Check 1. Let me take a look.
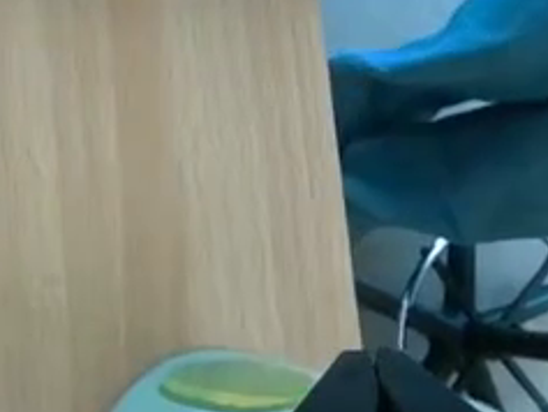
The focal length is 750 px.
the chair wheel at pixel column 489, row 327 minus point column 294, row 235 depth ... 43 inches.
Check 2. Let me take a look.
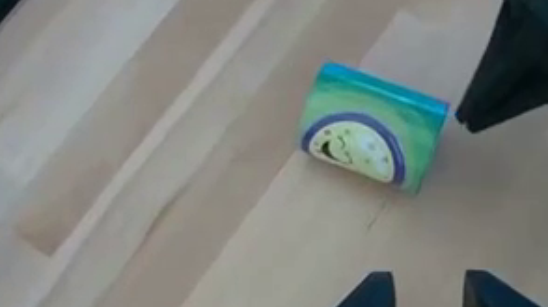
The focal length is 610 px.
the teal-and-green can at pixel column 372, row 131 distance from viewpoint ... 15 inches.
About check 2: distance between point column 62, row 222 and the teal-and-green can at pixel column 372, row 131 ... 9 inches.
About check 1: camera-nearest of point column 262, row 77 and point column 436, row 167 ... Point column 262, row 77.
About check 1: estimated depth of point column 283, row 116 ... 8 inches.
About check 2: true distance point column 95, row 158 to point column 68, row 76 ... 3 inches.
